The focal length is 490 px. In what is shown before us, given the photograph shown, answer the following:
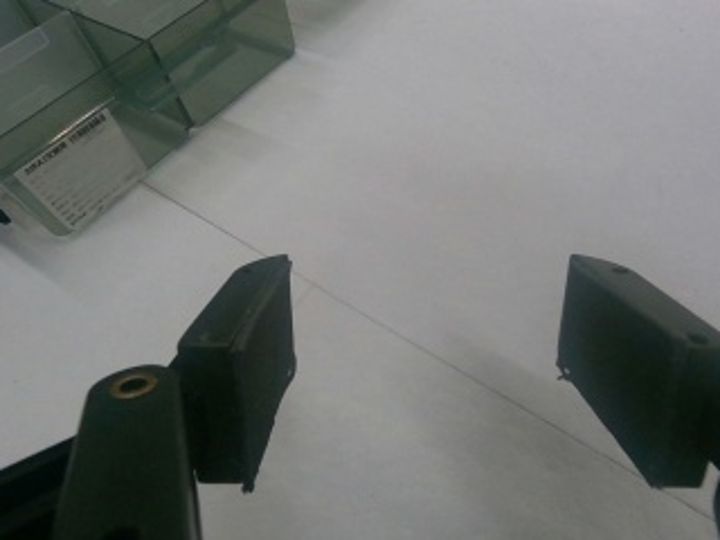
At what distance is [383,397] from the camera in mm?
130

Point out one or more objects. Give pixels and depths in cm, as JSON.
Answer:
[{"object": "white label", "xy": [73, 169], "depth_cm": 16.4}]

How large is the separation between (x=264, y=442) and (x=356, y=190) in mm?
109

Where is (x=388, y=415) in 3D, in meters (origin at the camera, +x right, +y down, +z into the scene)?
(0.007, 0.038, 0.127)

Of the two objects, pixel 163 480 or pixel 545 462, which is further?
pixel 545 462

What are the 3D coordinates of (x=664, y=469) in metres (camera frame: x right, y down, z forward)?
(0.044, 0.029, 0.069)

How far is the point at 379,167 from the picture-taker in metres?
0.175

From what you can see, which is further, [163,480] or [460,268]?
[460,268]

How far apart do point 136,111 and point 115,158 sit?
1.8 centimetres

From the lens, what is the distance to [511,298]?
140mm

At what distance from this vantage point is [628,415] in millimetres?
75

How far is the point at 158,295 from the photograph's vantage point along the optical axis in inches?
6.26

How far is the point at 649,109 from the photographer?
0.562ft

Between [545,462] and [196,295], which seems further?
[196,295]

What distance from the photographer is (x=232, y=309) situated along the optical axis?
77mm

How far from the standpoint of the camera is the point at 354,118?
0.628 ft

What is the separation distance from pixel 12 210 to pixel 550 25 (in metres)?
0.230

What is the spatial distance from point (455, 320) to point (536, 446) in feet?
0.128
